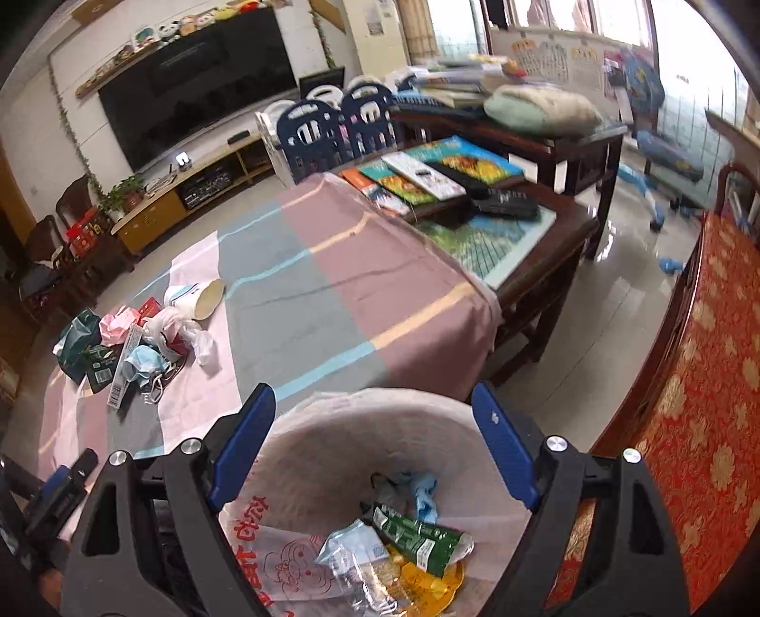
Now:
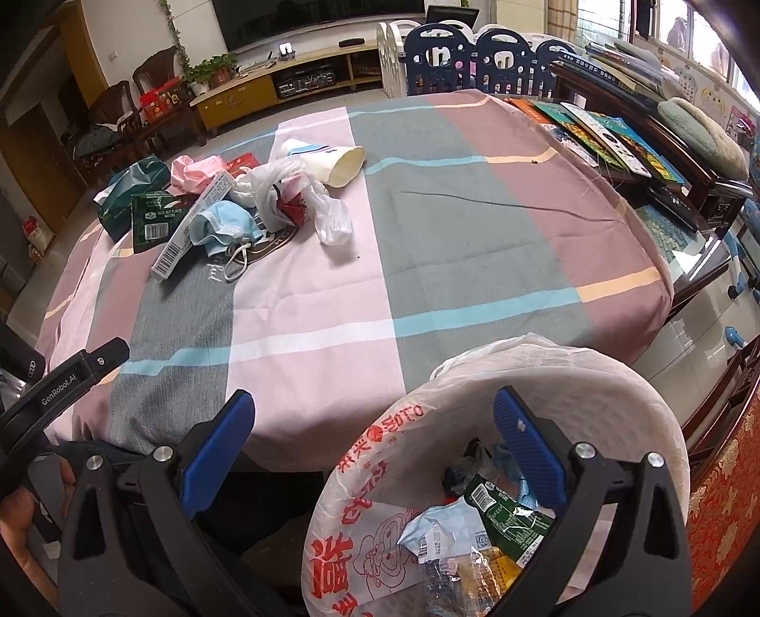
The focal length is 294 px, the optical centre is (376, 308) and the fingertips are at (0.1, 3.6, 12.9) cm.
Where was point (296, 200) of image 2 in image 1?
[177, 339]
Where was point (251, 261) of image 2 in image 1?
[165, 386]
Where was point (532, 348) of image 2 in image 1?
[320, 402]
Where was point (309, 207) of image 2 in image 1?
[187, 341]
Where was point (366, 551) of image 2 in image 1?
[273, 563]
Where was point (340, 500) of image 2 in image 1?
[228, 521]
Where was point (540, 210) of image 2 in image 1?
[347, 282]
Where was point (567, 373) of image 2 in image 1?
[356, 412]
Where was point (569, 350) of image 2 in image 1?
[351, 395]
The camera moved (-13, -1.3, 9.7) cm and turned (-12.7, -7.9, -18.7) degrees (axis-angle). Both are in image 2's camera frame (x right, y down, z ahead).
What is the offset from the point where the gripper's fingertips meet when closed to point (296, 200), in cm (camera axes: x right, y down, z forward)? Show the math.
Same point in image 1: (177, 339)
Lens distortion: too large to triangulate
Depth by eye ≈ 24.7 cm
Right of the camera ≈ -7.2 cm
Down from the camera ≈ -9.8 cm
From the fingertips = (right, down, depth) - fingertips = (-7.2, -9.8, 24.7) - (0.1, 3.6, 12.9) = (-7.3, -13.4, 11.8) cm
Would the fingertips close on that exact spot? no
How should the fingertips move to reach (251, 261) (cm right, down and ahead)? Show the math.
Same point in image 1: (165, 386)
Lens distortion: too large to triangulate
Depth by eye ≈ 26.2 cm
Right of the camera ≈ -12.1 cm
Down from the camera ≈ -4.5 cm
From the fingertips = (right, down, depth) - fingertips = (-12.1, -4.5, 26.2) - (0.1, 3.6, 12.9) = (-12.2, -8.1, 13.3) cm
Would the fingertips close on that exact spot? no
